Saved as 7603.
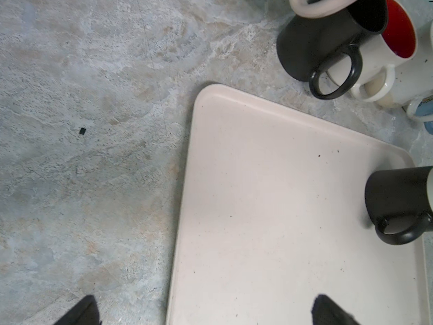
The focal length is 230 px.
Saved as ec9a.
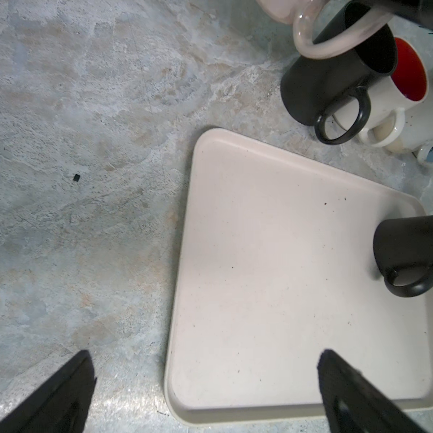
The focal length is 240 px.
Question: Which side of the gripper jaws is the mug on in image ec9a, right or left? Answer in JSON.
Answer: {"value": "right"}

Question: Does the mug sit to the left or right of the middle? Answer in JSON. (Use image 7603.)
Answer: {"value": "right"}

